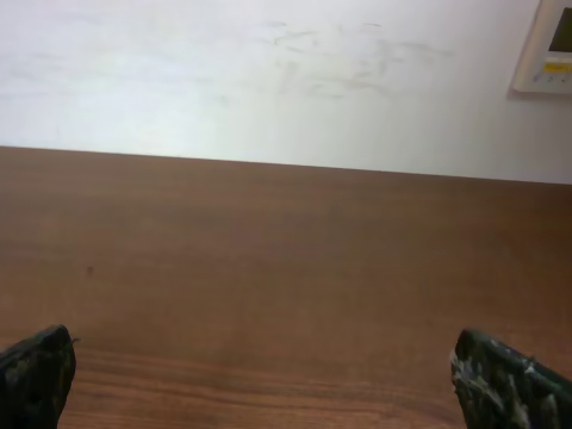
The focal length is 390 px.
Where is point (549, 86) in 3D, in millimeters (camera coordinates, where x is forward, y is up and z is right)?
(557, 179, 368)

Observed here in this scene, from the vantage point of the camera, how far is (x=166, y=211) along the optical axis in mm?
473

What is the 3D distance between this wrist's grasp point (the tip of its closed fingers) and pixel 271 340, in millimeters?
230

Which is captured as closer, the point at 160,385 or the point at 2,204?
the point at 160,385

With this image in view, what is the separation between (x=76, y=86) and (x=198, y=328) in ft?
1.48

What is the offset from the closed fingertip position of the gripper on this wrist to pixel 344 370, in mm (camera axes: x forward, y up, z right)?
(203, -84, 50)

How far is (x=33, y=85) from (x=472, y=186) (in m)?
0.69

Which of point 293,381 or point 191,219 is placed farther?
point 191,219

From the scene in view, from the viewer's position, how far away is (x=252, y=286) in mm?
368

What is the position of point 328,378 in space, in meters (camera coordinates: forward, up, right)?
(0.290, -0.122, 0.031)

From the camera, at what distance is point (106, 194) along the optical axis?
0.50 meters

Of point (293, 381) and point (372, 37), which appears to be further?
point (372, 37)

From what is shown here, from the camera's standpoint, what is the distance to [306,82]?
56.3 centimetres

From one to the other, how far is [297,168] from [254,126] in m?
0.09

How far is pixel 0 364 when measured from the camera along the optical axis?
0.226 ft

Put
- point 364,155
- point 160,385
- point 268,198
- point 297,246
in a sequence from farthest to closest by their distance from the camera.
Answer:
point 364,155
point 268,198
point 297,246
point 160,385

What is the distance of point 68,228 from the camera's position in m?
0.42

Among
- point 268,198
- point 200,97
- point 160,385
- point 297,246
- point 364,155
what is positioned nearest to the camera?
point 160,385

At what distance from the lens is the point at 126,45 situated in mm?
535

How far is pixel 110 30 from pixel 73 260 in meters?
0.34

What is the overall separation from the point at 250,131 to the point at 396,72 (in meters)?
0.23

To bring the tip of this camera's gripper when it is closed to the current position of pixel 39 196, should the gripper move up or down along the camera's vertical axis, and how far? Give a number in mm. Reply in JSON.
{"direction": "up", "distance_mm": 58}

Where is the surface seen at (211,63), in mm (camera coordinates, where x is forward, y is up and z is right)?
(549, 217, -108)

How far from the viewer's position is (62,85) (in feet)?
1.84

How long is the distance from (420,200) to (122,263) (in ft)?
1.31

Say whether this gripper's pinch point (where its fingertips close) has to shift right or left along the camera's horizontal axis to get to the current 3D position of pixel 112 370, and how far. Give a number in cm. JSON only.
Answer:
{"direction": "left", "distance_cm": 12.2}

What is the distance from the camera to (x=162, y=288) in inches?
13.99
